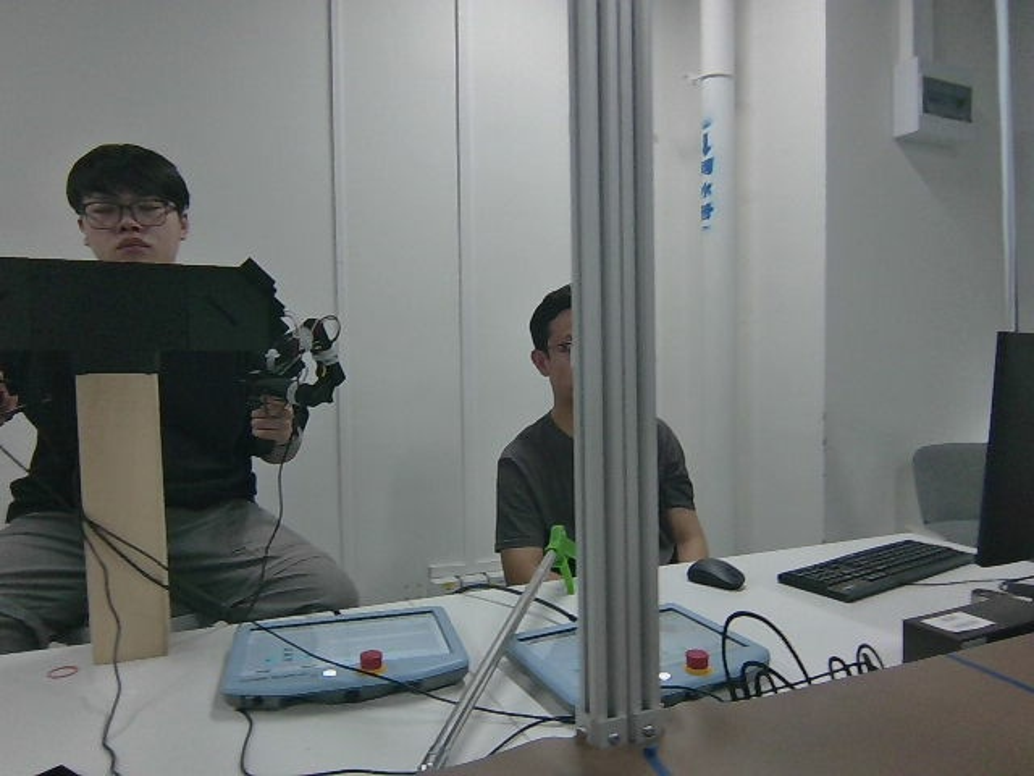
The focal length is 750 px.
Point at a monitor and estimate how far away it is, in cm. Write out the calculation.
Pixel: (1007, 505)
Opposite edges: (1004, 332), (1004, 563)
Apparent size = 563 - 332 = 231 px
Real size ~ 31.6 cm
Distance = focal length * real size / apparent size = 750 * 31.6 / 231 = 102.6 cm
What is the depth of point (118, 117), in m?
2.25
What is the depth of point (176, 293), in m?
1.04
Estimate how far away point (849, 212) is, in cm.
243.7
